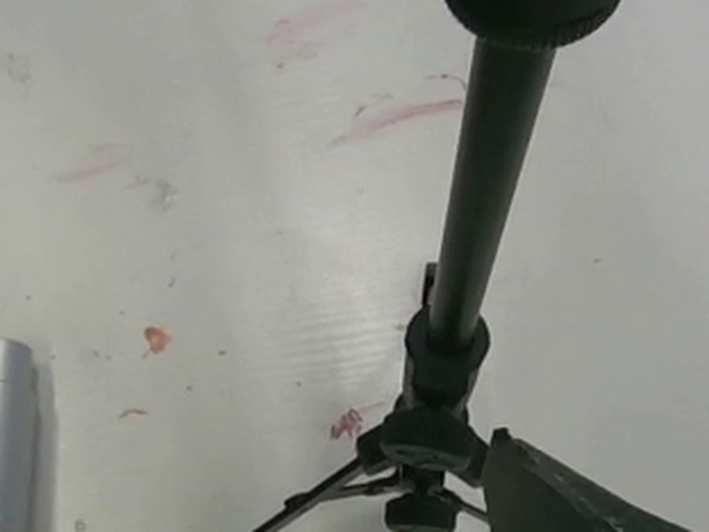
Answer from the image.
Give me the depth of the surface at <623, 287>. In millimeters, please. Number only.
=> 395
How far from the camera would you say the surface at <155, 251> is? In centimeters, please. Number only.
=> 40.5
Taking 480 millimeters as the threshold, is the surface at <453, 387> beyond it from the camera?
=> No
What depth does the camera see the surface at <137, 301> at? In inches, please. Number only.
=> 15.5
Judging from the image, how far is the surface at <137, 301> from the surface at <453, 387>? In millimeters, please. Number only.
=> 229
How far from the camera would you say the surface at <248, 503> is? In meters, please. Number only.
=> 0.354
